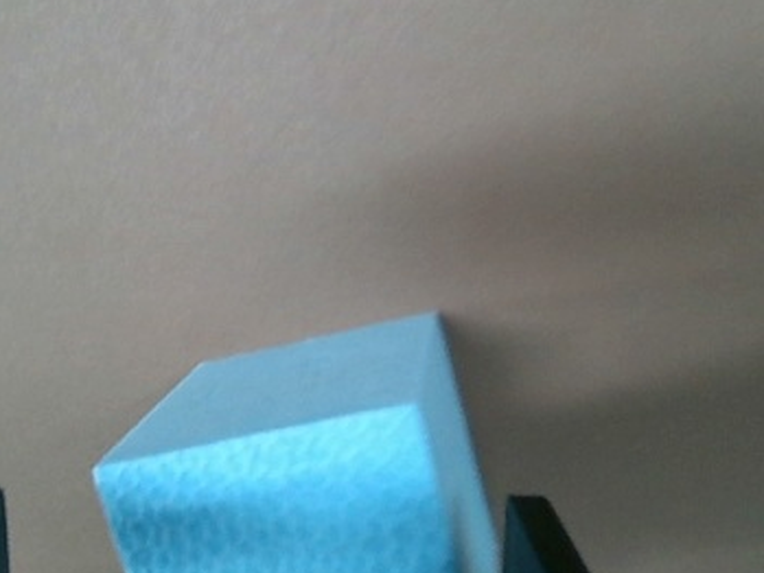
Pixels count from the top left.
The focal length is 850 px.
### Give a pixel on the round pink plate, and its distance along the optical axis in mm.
no round pink plate in view

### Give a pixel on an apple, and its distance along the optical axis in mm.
not found

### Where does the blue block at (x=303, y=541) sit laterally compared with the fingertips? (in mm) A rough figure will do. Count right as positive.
8

